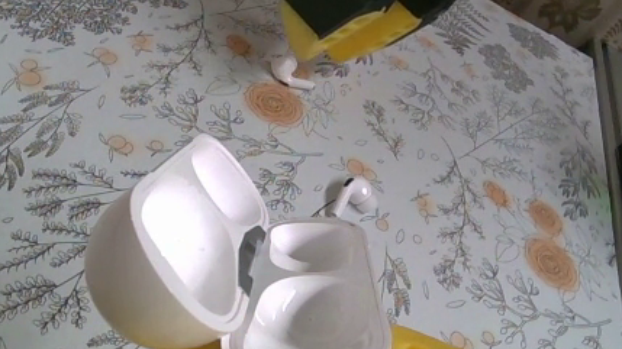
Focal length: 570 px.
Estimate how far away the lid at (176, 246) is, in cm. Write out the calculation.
Actual size ~ 2.1 cm
Edge pixels: (131, 190), (239, 324)
Size in the image = sqrt((239 - 131)**2 + (324 - 190)**2) = 172 px
Depth = focal length * actual size / size in the image = 570 * 2.1 / 172 = 7.0 cm
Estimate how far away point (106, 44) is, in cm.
34.0
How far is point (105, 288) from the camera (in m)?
0.064
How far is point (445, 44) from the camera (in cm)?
50.6
